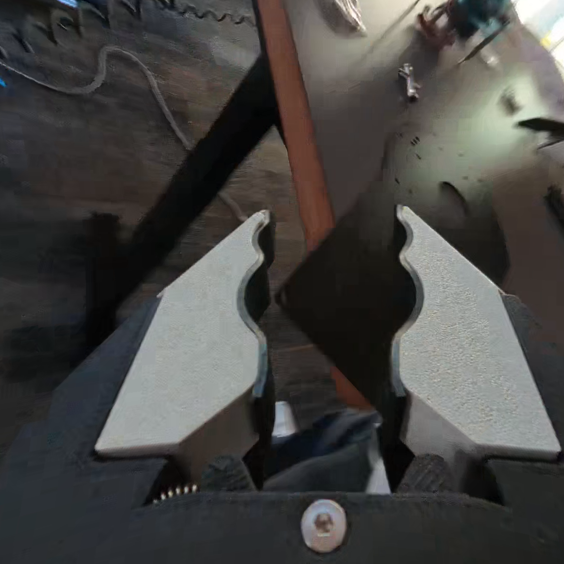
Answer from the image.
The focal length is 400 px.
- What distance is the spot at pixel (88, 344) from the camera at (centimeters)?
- about 112.8 cm
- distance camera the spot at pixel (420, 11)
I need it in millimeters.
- about 443 mm
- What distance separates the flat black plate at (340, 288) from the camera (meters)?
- about 0.217 m
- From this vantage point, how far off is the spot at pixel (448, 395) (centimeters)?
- about 6.9 cm
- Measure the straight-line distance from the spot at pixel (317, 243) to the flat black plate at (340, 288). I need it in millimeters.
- about 38 mm
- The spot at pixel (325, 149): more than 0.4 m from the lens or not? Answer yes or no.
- no
